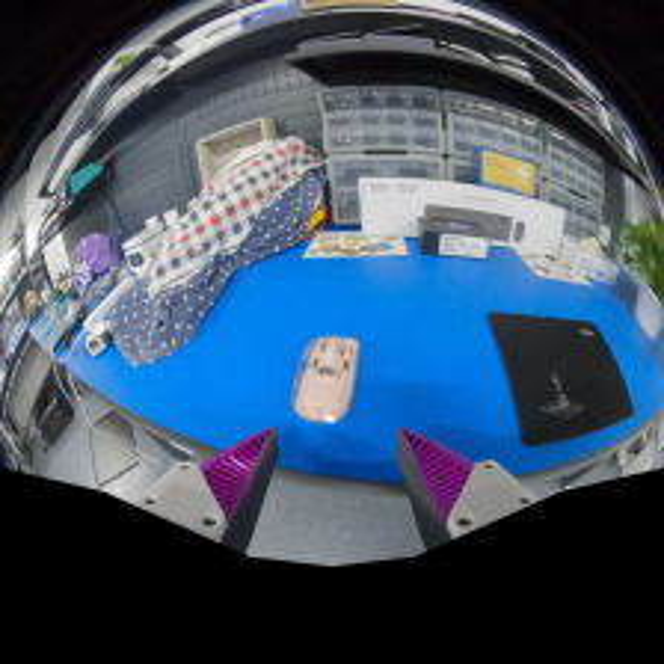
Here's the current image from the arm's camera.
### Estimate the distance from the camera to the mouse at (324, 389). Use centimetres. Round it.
24 centimeters.

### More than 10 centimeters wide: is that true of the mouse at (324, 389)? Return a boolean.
False

